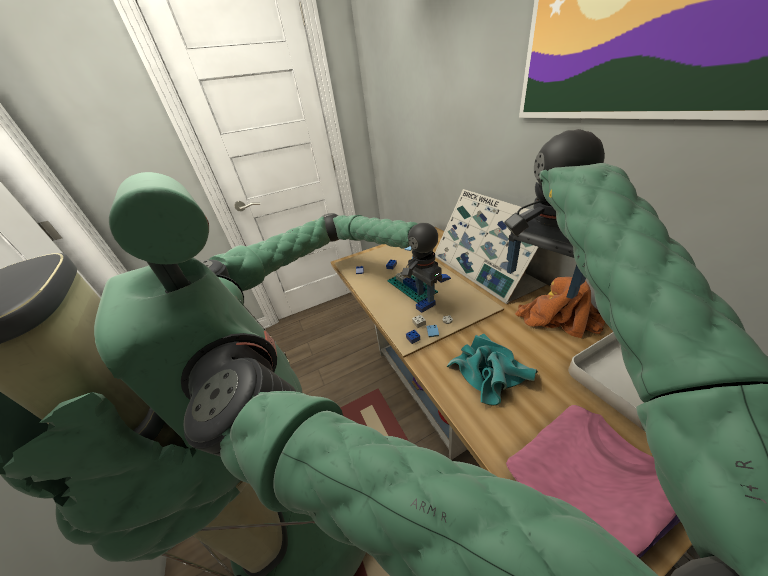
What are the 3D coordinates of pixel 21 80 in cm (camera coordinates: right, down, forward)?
(-149.3, -85.5, 115.9)

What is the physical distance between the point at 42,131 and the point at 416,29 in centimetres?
168.9

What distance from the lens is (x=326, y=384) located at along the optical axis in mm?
1692

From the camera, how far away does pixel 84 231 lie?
1.39m

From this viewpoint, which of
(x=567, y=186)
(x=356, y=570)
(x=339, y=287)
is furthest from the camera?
(x=339, y=287)

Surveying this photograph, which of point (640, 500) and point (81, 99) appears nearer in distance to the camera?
point (640, 500)

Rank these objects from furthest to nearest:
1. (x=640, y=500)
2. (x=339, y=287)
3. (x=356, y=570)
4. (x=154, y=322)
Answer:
(x=339, y=287) > (x=356, y=570) > (x=640, y=500) > (x=154, y=322)

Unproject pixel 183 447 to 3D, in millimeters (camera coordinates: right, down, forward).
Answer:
(-401, 319, 563)

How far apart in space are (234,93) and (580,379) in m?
1.96

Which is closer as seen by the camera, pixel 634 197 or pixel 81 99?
pixel 634 197

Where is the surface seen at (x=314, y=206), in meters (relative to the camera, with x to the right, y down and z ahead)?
(-0.483, -0.567, 1.957)

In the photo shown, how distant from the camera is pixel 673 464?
8.20 inches

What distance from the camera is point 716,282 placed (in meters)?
0.62

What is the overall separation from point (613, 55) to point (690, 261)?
2.118 feet

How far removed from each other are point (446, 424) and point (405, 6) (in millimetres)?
1827

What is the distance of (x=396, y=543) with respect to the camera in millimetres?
237

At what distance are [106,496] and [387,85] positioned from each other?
5.890 feet

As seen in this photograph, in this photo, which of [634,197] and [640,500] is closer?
[634,197]

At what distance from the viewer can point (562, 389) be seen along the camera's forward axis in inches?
26.62

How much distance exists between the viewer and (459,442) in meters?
1.22

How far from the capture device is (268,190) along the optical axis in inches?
70.10

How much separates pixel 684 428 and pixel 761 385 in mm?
54

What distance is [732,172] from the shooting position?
1.779ft
